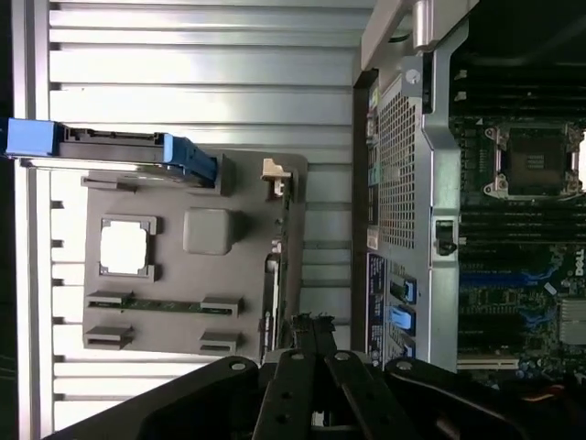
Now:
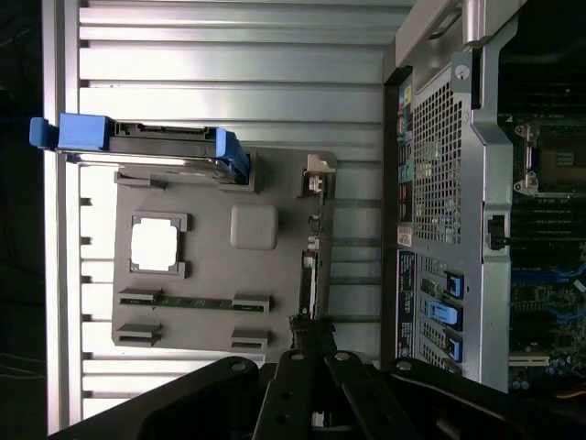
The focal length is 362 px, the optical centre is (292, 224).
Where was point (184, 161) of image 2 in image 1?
[136, 167]
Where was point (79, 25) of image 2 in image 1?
[49, 27]
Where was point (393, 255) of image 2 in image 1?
[362, 258]
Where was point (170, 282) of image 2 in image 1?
[140, 285]
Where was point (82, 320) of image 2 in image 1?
[54, 323]
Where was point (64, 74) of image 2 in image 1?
[34, 77]
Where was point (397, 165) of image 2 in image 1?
[367, 168]
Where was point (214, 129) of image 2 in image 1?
[163, 135]
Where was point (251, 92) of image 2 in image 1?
[221, 94]
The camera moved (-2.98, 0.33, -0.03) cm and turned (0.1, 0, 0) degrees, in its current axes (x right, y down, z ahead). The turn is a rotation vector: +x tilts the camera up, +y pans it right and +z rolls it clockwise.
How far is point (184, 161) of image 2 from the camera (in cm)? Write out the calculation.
Same point in image 1: (136, 167)
Lens distortion: small
Corrected for the turn = (136, 167) rotated by (-0.1, 0, 0) degrees = (136, 168)
Parallax in x = 136 − 184 = -48 px
Pixels from centre = 136 − 292 = -156 px
Depth = (focal length × move right − pixels from centre × move ahead) ÷ parallax = (362 × (-2.98) − (-156) × (-0.03)) ÷ (-48) = (-1078.76 − 4.68) ÷ (-48) = -1083.44 ÷ (-48) = 22.6 cm
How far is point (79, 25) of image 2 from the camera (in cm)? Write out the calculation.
Same point in image 1: (49, 27)
Lens distortion: small
Corrected for the turn = (49, 27) rotated by (-0.1, 0, 0) degrees = (49, 28)
Parallax in x = 49 − 79 = -30 px
Pixels from centre = 49 − 292 = -243 px
Depth = (focal length × move right − pixels from centre × move ahead) ÷ parallax = (362 × (-2.98) − (-243) × (-0.03)) ÷ (-30) = (-1078.76 − 7.29) ÷ (-30) = -1086.05 ÷ (-30) = 36.2 cm
